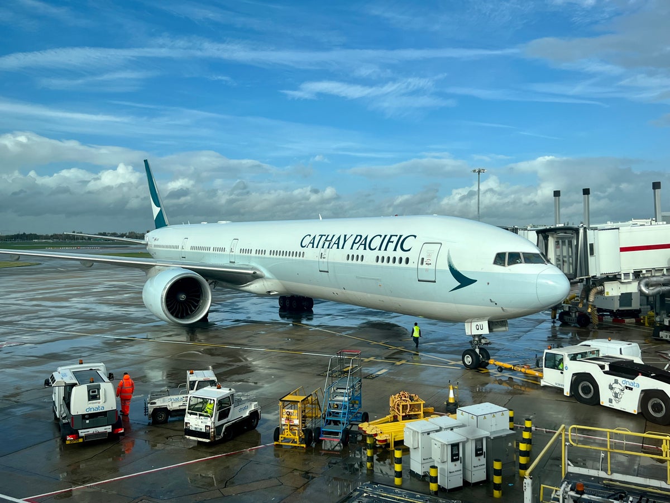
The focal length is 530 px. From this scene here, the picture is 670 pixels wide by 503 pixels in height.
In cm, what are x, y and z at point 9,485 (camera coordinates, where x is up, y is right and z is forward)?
(-430, -600, 980)

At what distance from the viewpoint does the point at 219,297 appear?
38.9 m

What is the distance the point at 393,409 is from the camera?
12539 millimetres

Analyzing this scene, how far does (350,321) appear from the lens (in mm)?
27703

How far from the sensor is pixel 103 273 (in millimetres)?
67625

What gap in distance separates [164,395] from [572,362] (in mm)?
10885

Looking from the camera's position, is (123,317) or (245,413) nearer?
(245,413)

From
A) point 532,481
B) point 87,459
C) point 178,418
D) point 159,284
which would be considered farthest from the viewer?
point 159,284

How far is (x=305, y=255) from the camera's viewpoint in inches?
927

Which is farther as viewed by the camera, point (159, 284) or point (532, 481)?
point (159, 284)

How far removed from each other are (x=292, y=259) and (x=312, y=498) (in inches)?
624

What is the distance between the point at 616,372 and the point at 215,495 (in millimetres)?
10393

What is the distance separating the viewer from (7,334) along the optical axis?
25.2 metres

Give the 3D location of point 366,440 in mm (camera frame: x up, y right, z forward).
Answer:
(-4074, 682, 11500)

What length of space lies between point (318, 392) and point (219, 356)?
6.43m

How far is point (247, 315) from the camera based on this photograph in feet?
99.1

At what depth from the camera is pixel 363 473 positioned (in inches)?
398

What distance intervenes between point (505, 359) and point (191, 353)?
1181cm

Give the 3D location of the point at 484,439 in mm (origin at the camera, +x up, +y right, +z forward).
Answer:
(-3499, 2792, 9906)

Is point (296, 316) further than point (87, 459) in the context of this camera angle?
Yes

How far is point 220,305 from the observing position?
1364 inches

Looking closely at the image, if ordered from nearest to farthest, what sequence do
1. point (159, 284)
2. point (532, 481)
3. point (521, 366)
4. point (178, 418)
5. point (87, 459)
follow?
1. point (532, 481)
2. point (87, 459)
3. point (178, 418)
4. point (521, 366)
5. point (159, 284)

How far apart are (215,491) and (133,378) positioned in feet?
28.7
